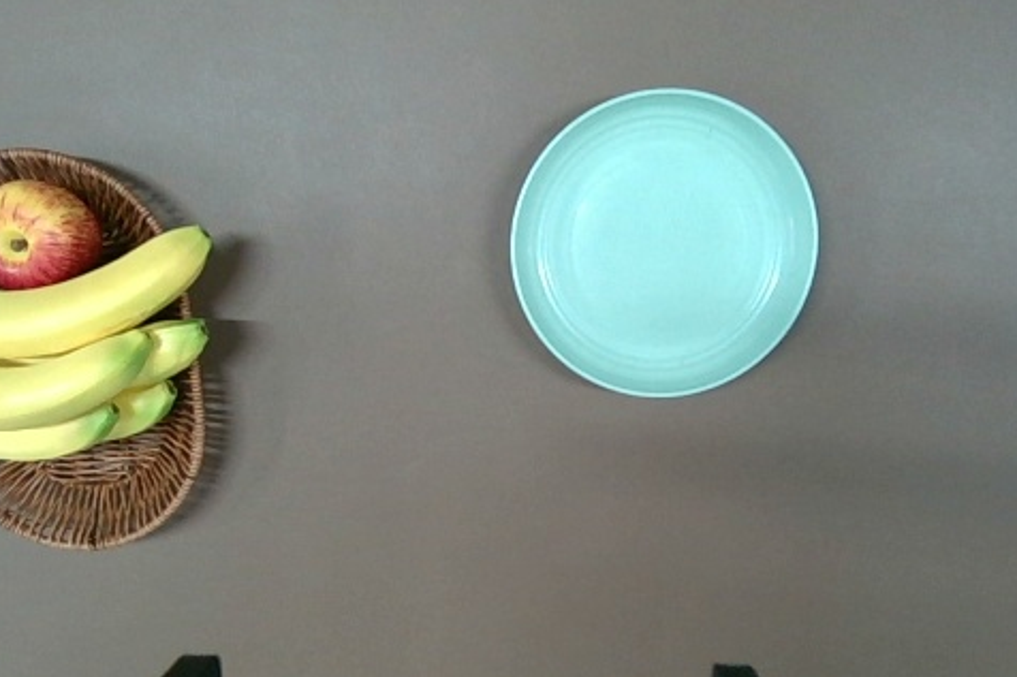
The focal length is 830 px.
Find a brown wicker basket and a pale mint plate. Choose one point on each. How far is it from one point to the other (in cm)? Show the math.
Brown wicker basket: pixel (101, 496), depth ≈ 61.1 cm
Pale mint plate: pixel (667, 212), depth ≈ 55.3 cm
Difference across the image ≈ 45.4 cm
Depth difference = 61.1 − 55.3 = 5.8 cm
Straight-line distance = √(difference across the image² + depth difference²) = √(45.4² + 5.8²) = 45.8 cm
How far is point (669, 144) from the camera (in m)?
0.542
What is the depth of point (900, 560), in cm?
60.4
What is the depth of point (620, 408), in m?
0.590
